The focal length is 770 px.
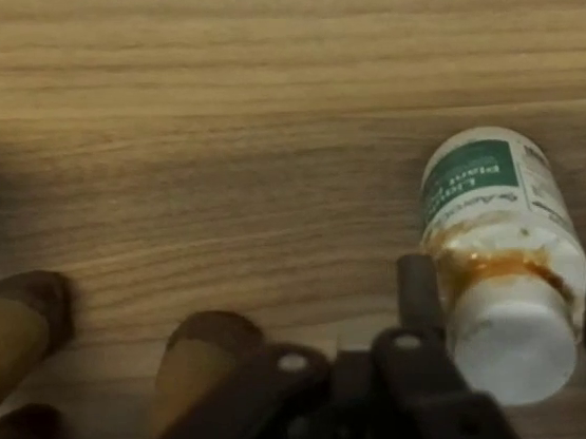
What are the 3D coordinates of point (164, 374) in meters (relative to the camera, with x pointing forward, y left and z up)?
(0.259, 0.041, -0.050)

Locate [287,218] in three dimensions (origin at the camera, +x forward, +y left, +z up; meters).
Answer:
(0.261, 0.001, 0.000)

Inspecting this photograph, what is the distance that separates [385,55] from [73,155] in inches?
4.28

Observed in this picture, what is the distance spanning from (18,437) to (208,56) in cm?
15.6

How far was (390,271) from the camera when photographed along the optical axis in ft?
0.863

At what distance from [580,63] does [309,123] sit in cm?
8.5

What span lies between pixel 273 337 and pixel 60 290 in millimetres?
76

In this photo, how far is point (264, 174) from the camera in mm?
256

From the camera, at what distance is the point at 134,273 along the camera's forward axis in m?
0.280

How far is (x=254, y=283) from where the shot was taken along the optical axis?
0.273 m

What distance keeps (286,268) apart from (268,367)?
0.151m

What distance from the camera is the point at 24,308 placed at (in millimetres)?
267

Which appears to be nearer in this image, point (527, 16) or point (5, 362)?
point (527, 16)

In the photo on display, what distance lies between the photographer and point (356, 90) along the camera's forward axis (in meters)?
0.239

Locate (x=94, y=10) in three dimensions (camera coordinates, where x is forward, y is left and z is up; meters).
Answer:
(0.243, 0.060, 0.064)

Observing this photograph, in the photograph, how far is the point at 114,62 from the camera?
249mm

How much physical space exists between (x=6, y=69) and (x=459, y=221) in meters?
0.159

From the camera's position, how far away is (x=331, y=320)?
27.5 cm

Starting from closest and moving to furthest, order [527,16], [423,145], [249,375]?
[249,375], [527,16], [423,145]

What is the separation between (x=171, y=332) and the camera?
0.941 feet

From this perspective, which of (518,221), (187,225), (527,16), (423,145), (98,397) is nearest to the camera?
(518,221)

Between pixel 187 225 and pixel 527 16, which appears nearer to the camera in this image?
pixel 527 16

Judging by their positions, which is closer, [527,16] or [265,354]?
[265,354]
